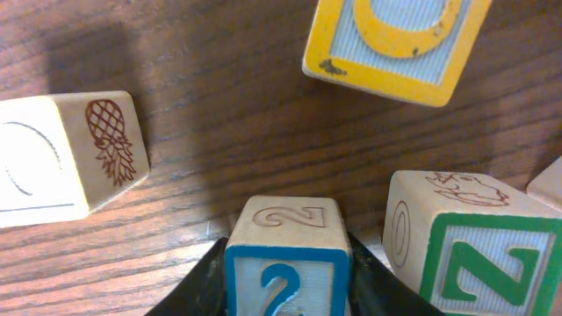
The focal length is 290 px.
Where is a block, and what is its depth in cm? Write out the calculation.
Pixel: (73, 157)
Edge pixels: (64, 94), (76, 218)
Size in pixels = sqrt((76 - 64)^2 + (218 - 94)^2) = 125 px
True size ≈ 3.0 cm
Distance from the camera = focal length * true size / size in pixels = 290 * 3.0 / 125 = 7.0 cm
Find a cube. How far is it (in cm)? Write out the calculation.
Pixel: (287, 254)
Edge pixels: (225, 255), (351, 255)
Size in pixels = 351 - 225 = 126 px
True size ≈ 3.2 cm
Distance from the camera = focal length * true size / size in pixels = 290 * 3.2 / 126 = 7.4 cm
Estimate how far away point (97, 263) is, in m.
0.108
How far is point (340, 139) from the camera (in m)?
0.089
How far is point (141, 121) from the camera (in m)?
0.093
